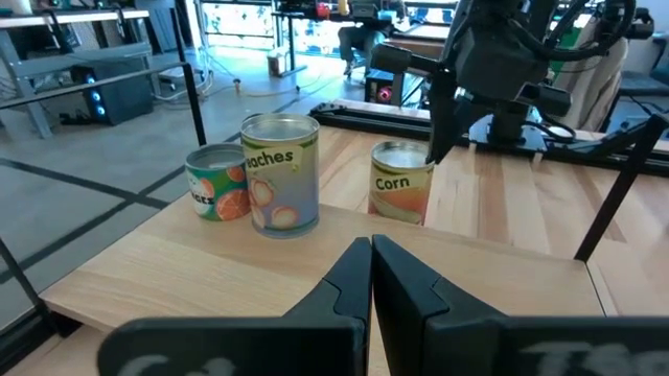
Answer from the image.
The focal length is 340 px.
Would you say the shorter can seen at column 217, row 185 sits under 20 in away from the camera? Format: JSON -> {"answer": true}
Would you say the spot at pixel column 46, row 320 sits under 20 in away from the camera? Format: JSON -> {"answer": true}
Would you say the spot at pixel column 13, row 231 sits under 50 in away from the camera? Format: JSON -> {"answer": false}
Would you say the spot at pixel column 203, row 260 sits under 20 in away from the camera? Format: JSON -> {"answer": true}
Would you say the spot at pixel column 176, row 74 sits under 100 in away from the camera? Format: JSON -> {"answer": false}
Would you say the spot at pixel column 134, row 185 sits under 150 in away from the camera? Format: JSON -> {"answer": true}
